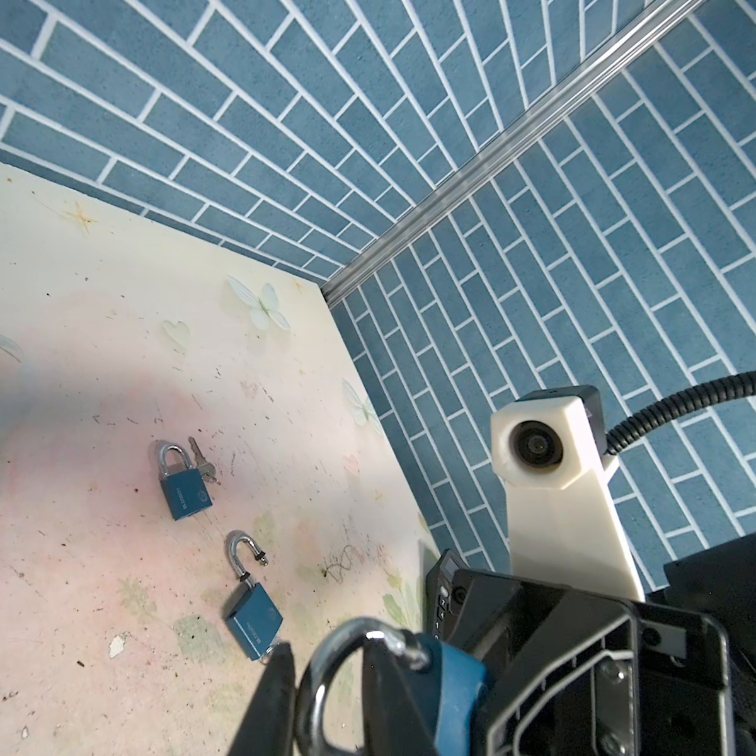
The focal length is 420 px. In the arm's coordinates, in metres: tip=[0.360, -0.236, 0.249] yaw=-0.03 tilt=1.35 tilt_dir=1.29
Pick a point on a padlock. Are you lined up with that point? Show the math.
Padlock: pixel (185, 489)
Where the gripper would land, going straight down: (322, 659)
Error right in the picture ≈ 0.072 m, after correcting for the viewing angle (in raw pixels, the point is left of the landing spot)
Error up in the picture ≈ 0.183 m
Picture right, in the arm's axes = (cos(yaw), sin(yaw)) = (cos(-0.03), sin(-0.03)) = (1.000, -0.030)
Picture up, in the arm's axes = (-sin(yaw), cos(yaw)) = (0.030, 1.000)
Move = error right × picture right + error up × picture up = 0.072 × (1.000, -0.030) + 0.183 × (0.030, 1.000) = (0.077, 0.181) m
New position = tip + move = (0.360, -0.236) + (0.077, 0.181) = (0.437, -0.055) m
Length of the move = √(0.077² + 0.181²) = 0.197 m
Lined up (within 0.02 m)? 0.197 ≥ 0.02, so no
